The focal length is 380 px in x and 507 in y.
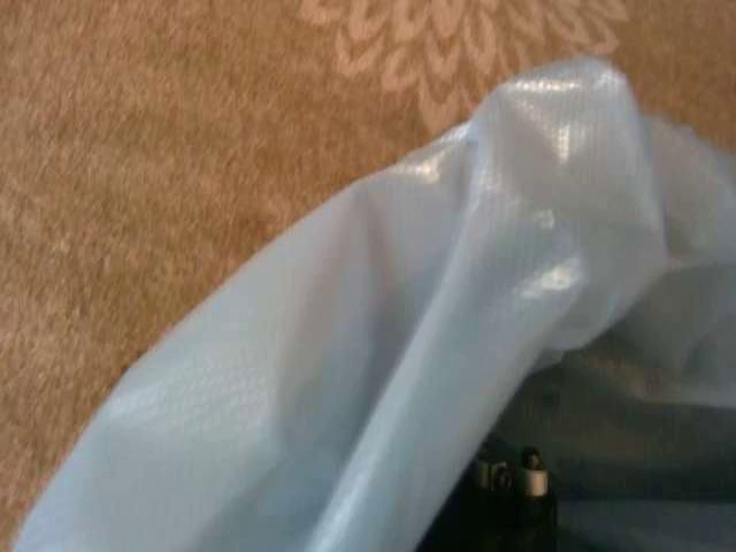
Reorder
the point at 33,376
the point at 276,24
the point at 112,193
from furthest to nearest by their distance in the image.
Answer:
1. the point at 276,24
2. the point at 112,193
3. the point at 33,376

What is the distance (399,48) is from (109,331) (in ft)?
1.081

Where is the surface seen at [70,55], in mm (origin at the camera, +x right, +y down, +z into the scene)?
(-268, -149, 329)

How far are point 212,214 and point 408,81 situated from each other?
0.707ft

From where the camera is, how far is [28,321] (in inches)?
11.29

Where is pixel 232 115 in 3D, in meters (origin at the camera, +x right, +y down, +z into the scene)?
(-0.130, -0.114, 0.344)

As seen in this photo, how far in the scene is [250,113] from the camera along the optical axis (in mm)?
348

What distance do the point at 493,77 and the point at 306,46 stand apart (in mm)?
198

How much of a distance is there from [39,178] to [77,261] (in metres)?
0.063

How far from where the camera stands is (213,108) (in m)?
0.343

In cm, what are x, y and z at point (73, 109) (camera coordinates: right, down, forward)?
(-26.0, -11.0, 32.1)

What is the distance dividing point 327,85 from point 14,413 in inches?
12.67

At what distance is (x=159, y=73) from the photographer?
0.340 m

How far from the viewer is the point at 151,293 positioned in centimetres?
30.6

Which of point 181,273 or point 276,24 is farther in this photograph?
point 276,24

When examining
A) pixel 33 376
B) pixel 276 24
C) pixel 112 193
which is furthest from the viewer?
pixel 276 24

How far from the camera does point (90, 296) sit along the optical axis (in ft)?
0.977

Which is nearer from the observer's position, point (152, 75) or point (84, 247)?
point (84, 247)

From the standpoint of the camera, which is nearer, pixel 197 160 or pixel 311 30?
pixel 197 160

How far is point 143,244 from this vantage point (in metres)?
0.312

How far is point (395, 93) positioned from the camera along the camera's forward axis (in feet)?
1.236

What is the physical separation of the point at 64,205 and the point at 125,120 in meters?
0.073

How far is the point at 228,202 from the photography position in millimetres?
330
